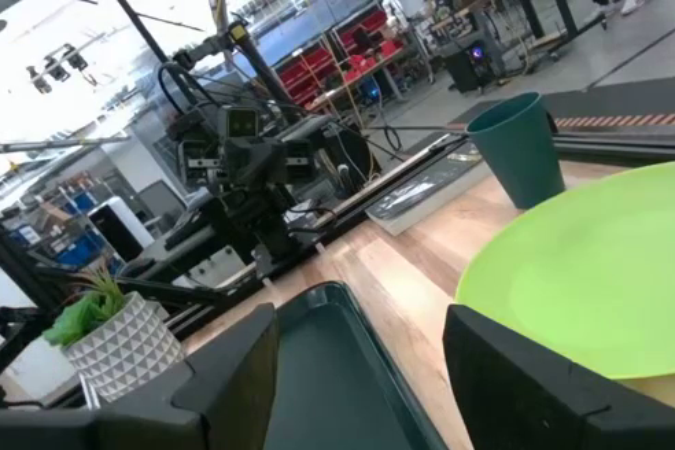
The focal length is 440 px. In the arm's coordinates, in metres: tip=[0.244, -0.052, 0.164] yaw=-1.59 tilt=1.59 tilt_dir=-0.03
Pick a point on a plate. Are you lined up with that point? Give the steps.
Plate: pixel (624, 268)
Spot straight below the gripper: below the image
Offset right in the image ~ 0.151 m
Offset up in the image ~ 0.214 m
Image right, in the arm's axes = (cos(yaw), sin(yaw)) = (cos(-1.59), sin(-1.59)) = (-0.019, -1.000)
Image up, in the arm's axes = (-sin(yaw), cos(yaw)) = (1.000, -0.019)
Move = offset right * image right + offset up * image up = 0.151 * (-0.019, -1.000) + 0.214 * (1.000, -0.019) = (0.211, -0.155) m
Target = tip + move = (0.244, -0.052) + (0.211, -0.155) = (0.455, -0.207) m
Distance to move = sqrt(0.211**2 + (-0.155)**2) = 0.262 m
Lined up (within 0.02 m)? 0.262 >= 0.02, so no
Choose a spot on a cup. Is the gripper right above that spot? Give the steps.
Cup: pixel (519, 144)
Spot straight below the gripper: below the image
Offset right in the image ~ 0.169 m
Offset up in the image ~ 0.372 m
Image right, in the arm's axes = (cos(yaw), sin(yaw)) = (cos(-1.59), sin(-1.59)) = (-0.019, -1.000)
Image up, in the arm's axes = (-sin(yaw), cos(yaw)) = (1.000, -0.019)
Move = offset right * image right + offset up * image up = 0.169 * (-0.019, -1.000) + 0.372 * (1.000, -0.019) = (0.369, -0.176) m
Target = tip + move = (0.244, -0.052) + (0.369, -0.176) = (0.613, -0.228) m
Distance to move = sqrt(0.369**2 + (-0.176)**2) = 0.409 m
Lined up (within 0.02 m)? 0.409 >= 0.02, so no
